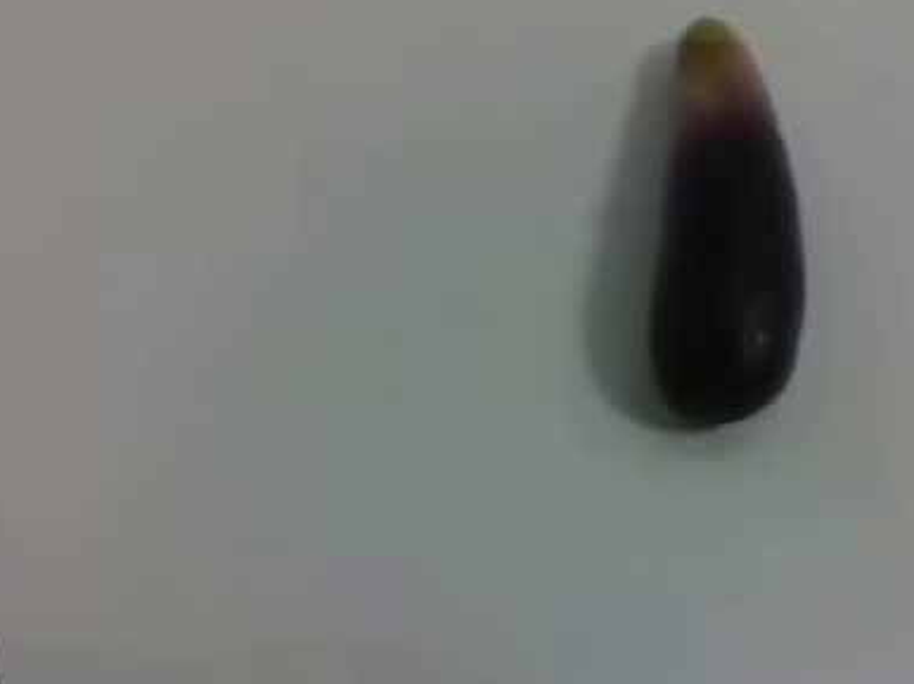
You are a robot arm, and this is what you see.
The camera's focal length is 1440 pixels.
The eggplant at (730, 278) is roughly 3.9 centimetres across.
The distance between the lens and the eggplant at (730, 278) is 39.7 centimetres.
